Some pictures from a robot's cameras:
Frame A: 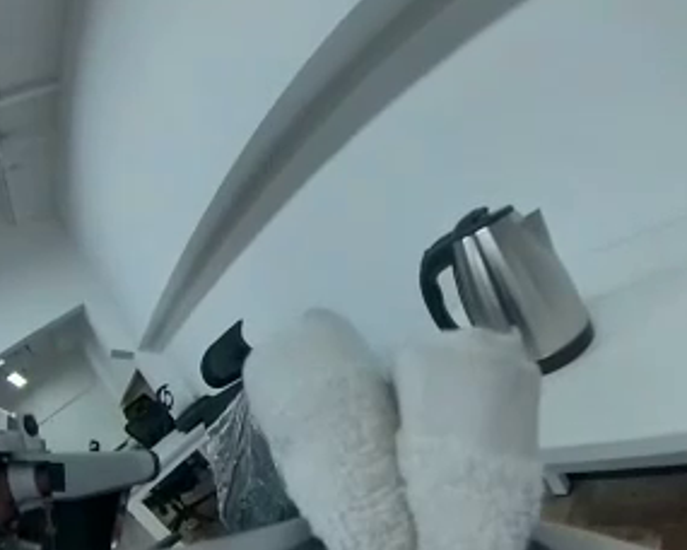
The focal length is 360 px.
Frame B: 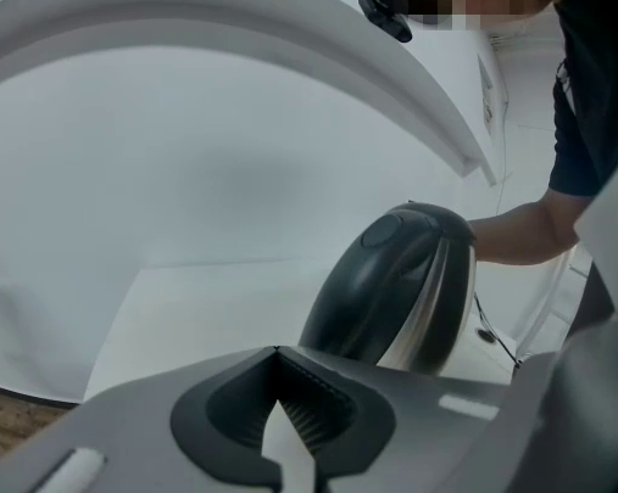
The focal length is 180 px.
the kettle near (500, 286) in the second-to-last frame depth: 403 millimeters.
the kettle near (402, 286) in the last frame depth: 120 millimeters.
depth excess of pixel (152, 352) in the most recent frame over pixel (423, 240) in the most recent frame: 38 millimeters.
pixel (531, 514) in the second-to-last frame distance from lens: 60 millimeters.
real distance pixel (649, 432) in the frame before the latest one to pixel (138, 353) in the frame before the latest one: 3772 millimeters.
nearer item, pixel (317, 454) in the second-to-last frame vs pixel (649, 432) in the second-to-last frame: Pixel (317, 454) in the second-to-last frame.
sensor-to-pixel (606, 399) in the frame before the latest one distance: 291 millimeters.
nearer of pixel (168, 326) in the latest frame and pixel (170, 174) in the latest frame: Pixel (168, 326) in the latest frame.
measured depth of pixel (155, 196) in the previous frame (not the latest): 1595 millimeters.
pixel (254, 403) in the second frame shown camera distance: 72 millimeters.
